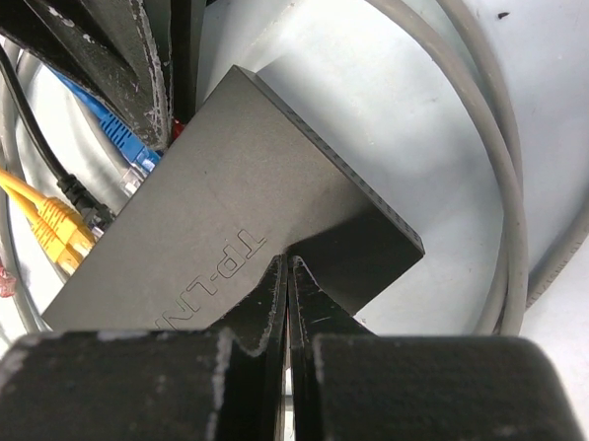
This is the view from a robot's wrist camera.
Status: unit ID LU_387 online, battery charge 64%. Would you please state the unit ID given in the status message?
The unit ID is LU_387.
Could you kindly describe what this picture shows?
The picture shows a black TP-Link box on a white surface, with blue, yellow and black cables at one side, grey cables nearby, and dark gripper parts in the foreground.
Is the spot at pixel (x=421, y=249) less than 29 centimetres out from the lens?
Yes
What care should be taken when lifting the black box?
Avoid straining the attached cables.
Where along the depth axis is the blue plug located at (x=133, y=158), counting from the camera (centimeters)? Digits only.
17
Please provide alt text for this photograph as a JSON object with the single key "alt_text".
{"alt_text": "A black TP-Link network device with cables plugged into it, lying on a white surface near a dark gripper."}
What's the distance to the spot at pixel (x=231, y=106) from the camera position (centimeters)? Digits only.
15
